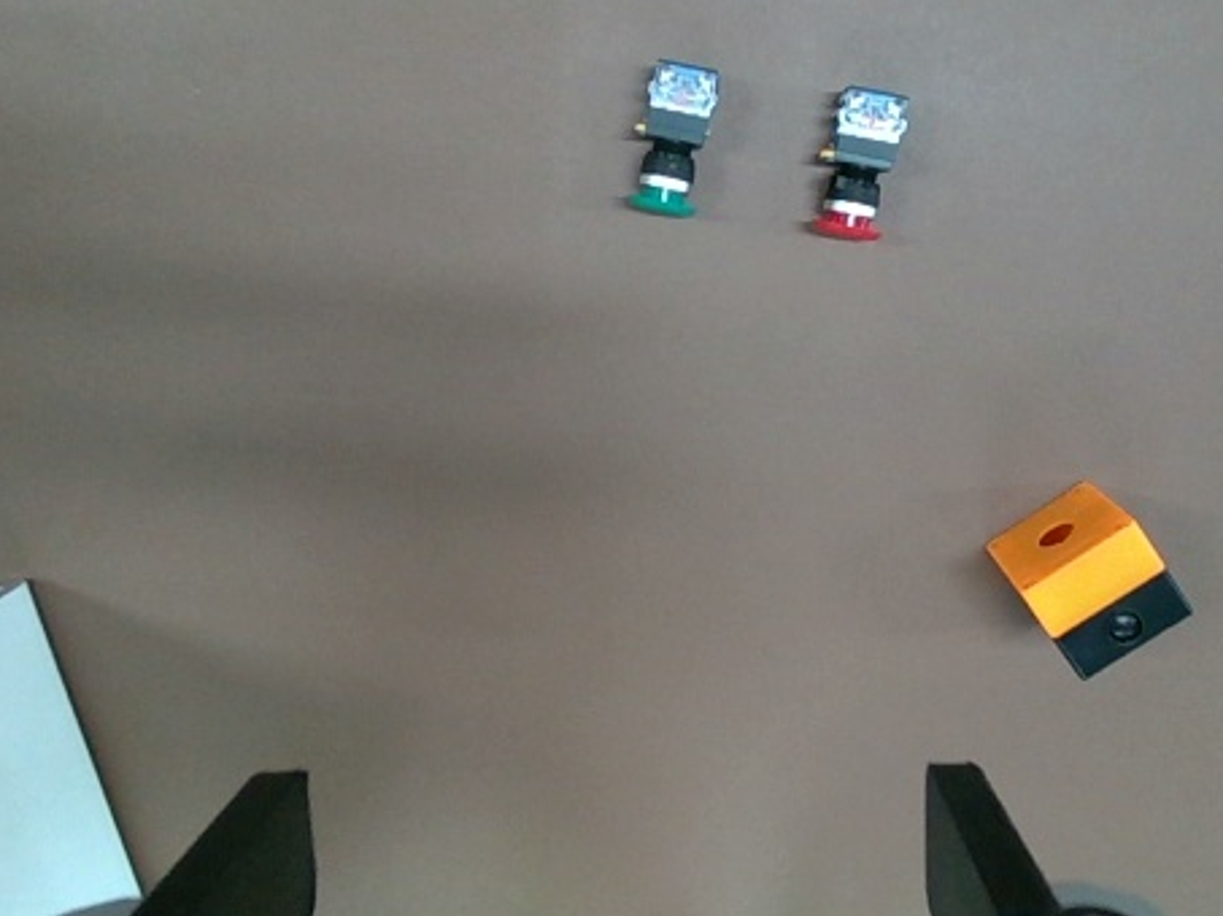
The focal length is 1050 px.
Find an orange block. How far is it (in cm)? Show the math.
Pixel: (1075, 555)
Endpoints: (1018, 594), (1132, 520)
Size in pixels = √((1132 − 1018)² + (594 − 520)²) = 136 px
Physical size ≈ 7.1 cm
Depth = focal length × physical size ÷ size in pixels = 1050 × 7.1 ÷ 136 = 54.8 cm
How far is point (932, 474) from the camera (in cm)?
62.4
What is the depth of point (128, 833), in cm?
68.4
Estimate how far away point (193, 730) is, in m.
0.667
